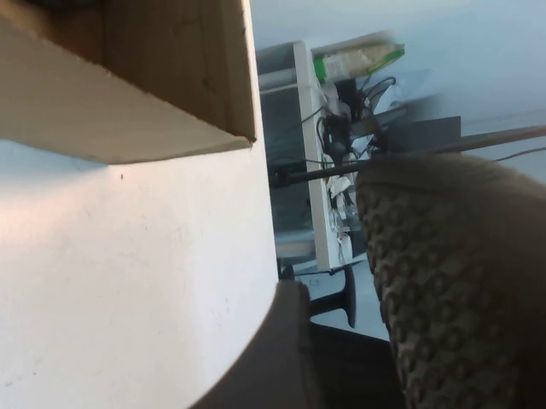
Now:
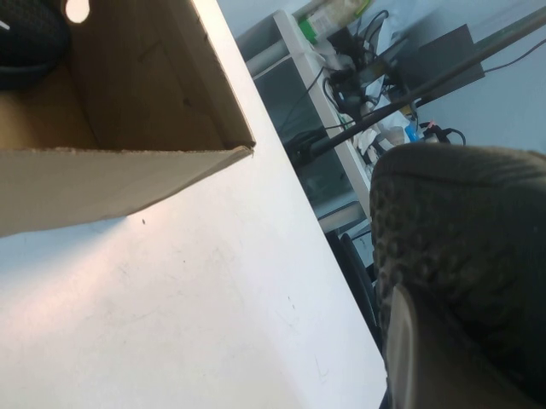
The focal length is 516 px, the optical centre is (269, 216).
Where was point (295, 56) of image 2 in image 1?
[301, 87]
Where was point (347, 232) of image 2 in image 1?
[294, 266]
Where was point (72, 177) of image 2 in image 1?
[91, 101]
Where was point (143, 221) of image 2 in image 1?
[122, 177]
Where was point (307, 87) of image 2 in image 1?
[302, 119]
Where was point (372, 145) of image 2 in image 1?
[342, 192]
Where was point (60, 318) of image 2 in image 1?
[18, 233]
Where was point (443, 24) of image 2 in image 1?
[440, 108]
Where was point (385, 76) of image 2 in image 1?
[373, 136]
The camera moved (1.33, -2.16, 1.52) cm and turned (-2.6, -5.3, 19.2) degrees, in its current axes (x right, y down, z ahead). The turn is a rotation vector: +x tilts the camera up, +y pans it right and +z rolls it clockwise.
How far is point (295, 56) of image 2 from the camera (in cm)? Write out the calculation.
Same point in image 1: (301, 87)
Lens distortion: small
Corrected for the turn = (301, 87) rotated by (2.6, 5.3, -19.2) degrees = (300, 50)
Shift in y = 50 − 56 = -6 px, too small to triangulate
Depth ≈ 124.5 cm
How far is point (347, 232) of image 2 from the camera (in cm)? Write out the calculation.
Same point in image 1: (294, 266)
Lens distortion: small
Corrected for the turn = (294, 266) rotated by (2.6, 5.3, -19.2) degrees = (352, 224)
Shift in y = 224 − 232 = -8 px, too small to triangulate
Depth ≈ 142.9 cm
